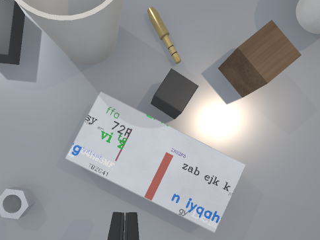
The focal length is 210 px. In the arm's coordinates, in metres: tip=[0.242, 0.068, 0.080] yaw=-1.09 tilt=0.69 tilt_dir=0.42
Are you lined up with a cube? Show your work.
Cube: pixel (259, 59)
Where the gripper would land if lowered vertically: (125, 198)
Error right in the picture ≈ 0.113 m
Error up in the picture ≈ 0.124 m
Picture right, in the arm's axes = (cos(yaw), sin(yaw)) = (cos(-1.09), sin(-1.09)) = (0.462, -0.887)
Picture up, in the arm's axes = (-sin(yaw), cos(yaw)) = (0.887, 0.462)
Move = error right × picture right + error up × picture up = 0.113 × (0.462, -0.887) + 0.124 × (0.887, 0.462) = (0.162, -0.043) m
Target = tip + move = (0.242, 0.068) + (0.162, -0.043) = (0.404, 0.025) m
Distance to move = √(0.162² + (-0.043)²) = 0.168 m
Lined up (within 0.02 m)? 0.168 ≥ 0.02, so no
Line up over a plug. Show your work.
Plug: pixel (162, 32)
Where the gripper would land if lowered vertically: (125, 198)
Error right in the picture ≈ 0.035 m
Error up in the picture ≈ 0.164 m
Picture right, in the arm's axes = (cos(yaw), sin(yaw)) = (cos(-1.09), sin(-1.09)) = (0.462, -0.887)
Picture up, in the arm's axes = (-sin(yaw), cos(yaw)) = (0.887, 0.462)
Move = error right × picture right + error up × picture up = 0.035 × (0.462, -0.887) + 0.164 × (0.887, 0.462) = (0.162, 0.045) m
Target = tip + move = (0.242, 0.068) + (0.162, 0.045) = (0.404, 0.113) m
Distance to move = √(0.162² + 0.045²) = 0.168 m
Lined up before moving (within 0.02 m)? 0.168 ≥ 0.02, so no
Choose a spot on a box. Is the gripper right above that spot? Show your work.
Box: pixel (156, 161)
Where the gripper would land if lowered vertically: (125, 198)
Error right in the picture ≈ 0.026 m
Error up in the picture ≈ 0.036 m
Picture right, in the arm's axes = (cos(yaw), sin(yaw)) = (cos(-1.09), sin(-1.09)) = (0.462, -0.887)
Picture up, in the arm's axes = (-sin(yaw), cos(yaw)) = (0.887, 0.462)
Move = error right × picture right + error up × picture up = 0.026 × (0.462, -0.887) + 0.036 × (0.887, 0.462) = (0.044, -0.006) m
Target = tip + move = (0.242, 0.068) + (0.044, -0.006) = (0.286, 0.062) m
Distance to move = √(0.044² + (-0.006)²) = 0.044 m
Lined up (within 0.02 m)? 0.044 ≥ 0.02, so no
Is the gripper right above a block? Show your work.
Block: pixel (174, 94)
Where the gripper would land if lowered vertically: (125, 198)
Error right in the picture ≈ 0.041 m
Error up in the picture ≈ 0.097 m
Picture right, in the arm's axes = (cos(yaw), sin(yaw)) = (cos(-1.09), sin(-1.09)) = (0.462, -0.887)
Picture up, in the arm's axes = (-sin(yaw), cos(yaw)) = (0.887, 0.462)
Move = error right × picture right + error up × picture up = 0.041 × (0.462, -0.887) + 0.097 × (0.887, 0.462) = (0.105, 0.008) m
Target = tip + move = (0.242, 0.068) + (0.105, 0.008) = (0.347, 0.076) m
Distance to move = √(0.105² + 0.008²) = 0.105 m
Lined up (within 0.02 m)? 0.105 ≥ 0.02, so no
